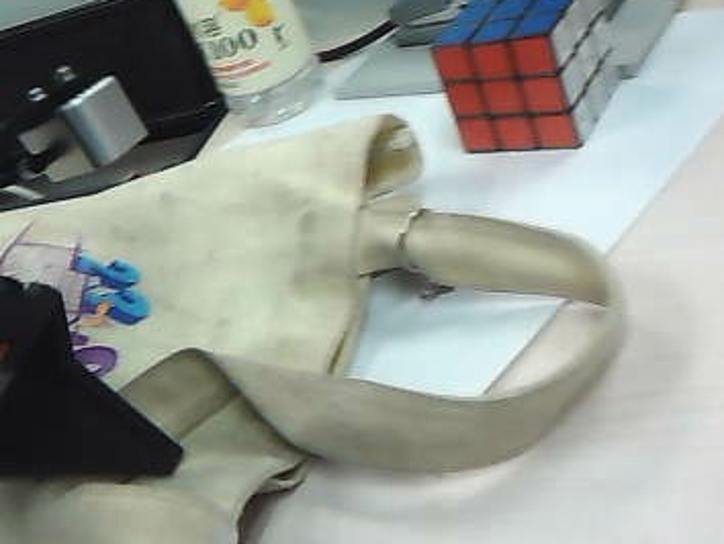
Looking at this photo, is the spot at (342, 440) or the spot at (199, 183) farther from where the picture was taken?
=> The spot at (199, 183), it's more distant.
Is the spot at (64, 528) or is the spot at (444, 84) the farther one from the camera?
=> The spot at (444, 84).
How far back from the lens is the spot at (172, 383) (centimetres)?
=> Estimated at 31.5 cm.
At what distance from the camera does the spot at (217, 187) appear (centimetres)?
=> Roughly 41.4 cm.
